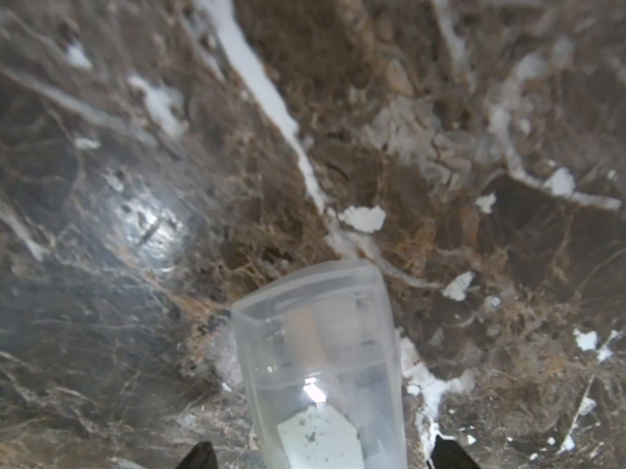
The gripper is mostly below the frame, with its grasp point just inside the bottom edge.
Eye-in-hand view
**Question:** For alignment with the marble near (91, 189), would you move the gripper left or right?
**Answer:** With the gripper as reference, the marble near (91, 189) sits to the left.

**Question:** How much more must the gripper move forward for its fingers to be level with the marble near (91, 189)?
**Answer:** The forward distance from the fingertips along the gripper's axis to the marble near (91, 189) is 1.3 cm.

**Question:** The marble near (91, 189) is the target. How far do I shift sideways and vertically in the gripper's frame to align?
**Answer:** To line the gripper up with the marble near (91, 189) in its own frame, it should move 5.4 cm to the left and 7.2 cm up.

